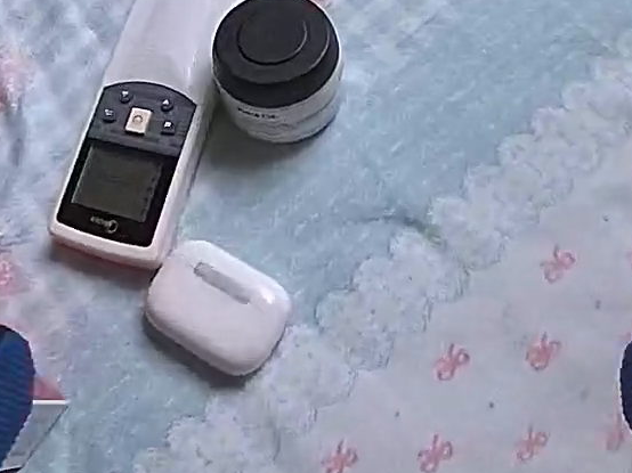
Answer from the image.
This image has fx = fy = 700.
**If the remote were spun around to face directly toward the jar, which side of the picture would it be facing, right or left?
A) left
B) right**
B) right

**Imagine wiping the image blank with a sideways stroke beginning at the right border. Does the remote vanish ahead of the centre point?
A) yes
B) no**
B) no

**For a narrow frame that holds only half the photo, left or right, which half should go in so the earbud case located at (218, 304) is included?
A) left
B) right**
A) left

